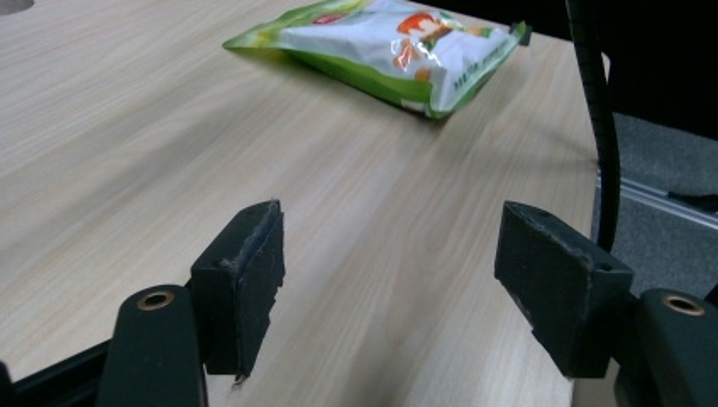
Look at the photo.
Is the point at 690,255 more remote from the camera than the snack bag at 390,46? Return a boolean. True
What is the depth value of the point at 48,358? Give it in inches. About 5.4 in.
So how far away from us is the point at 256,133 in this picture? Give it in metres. About 0.233 m.
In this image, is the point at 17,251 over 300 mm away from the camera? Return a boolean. False
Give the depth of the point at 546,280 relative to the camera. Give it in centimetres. About 8.1 cm.
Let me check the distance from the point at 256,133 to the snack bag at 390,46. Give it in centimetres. About 10.4 cm.
